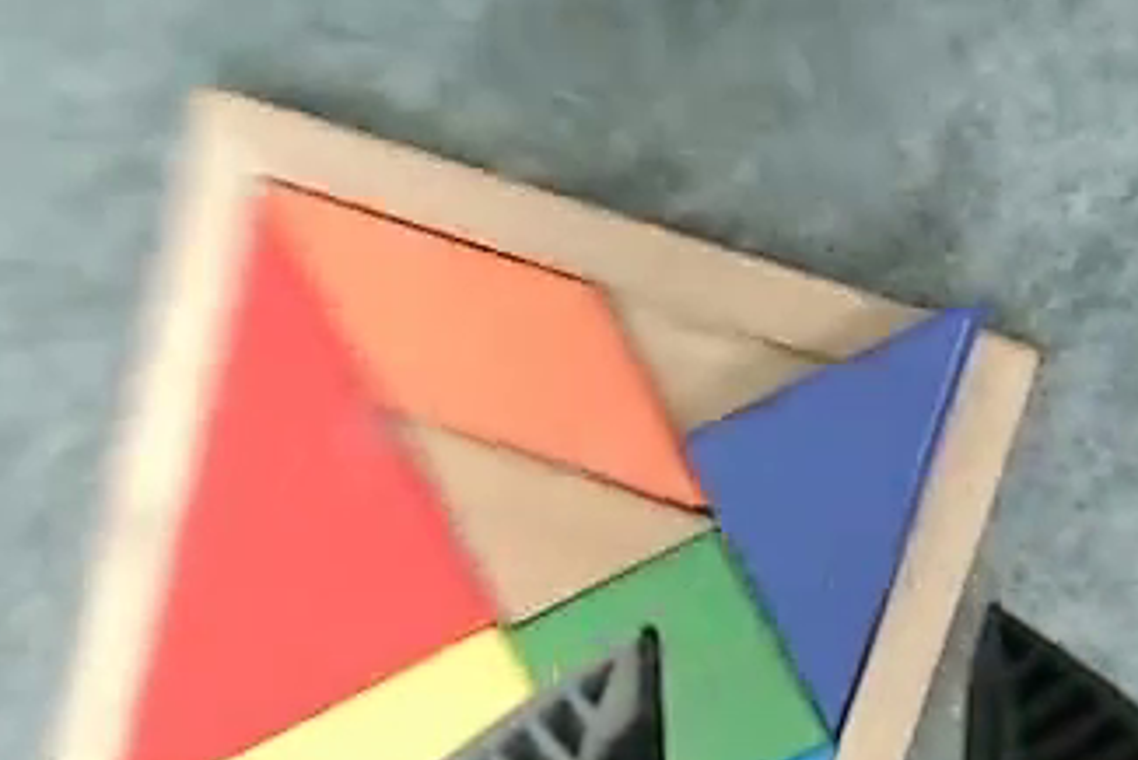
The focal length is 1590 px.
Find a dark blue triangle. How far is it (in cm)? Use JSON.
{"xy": [835, 495], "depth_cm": 22.7}
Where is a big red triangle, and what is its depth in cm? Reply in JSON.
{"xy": [292, 516], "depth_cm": 23.7}
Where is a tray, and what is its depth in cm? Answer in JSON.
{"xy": [155, 481], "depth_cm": 24.0}
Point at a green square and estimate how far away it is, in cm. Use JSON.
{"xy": [712, 653], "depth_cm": 23.5}
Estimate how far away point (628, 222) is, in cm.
22.6
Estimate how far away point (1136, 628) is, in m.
0.239
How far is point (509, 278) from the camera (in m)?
0.227
